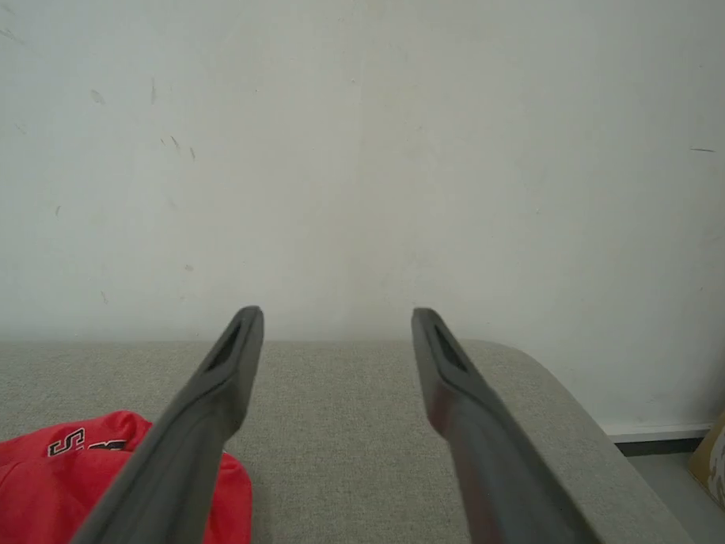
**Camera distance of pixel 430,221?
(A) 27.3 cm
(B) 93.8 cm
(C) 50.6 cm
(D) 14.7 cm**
C

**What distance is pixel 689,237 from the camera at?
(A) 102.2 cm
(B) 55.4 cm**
B

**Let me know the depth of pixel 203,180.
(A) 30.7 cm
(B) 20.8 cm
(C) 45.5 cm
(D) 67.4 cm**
C

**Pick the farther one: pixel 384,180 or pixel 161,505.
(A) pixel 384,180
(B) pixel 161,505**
A

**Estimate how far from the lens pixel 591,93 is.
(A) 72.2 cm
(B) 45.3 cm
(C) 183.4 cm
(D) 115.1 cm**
B

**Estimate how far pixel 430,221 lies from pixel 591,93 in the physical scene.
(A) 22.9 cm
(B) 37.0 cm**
A

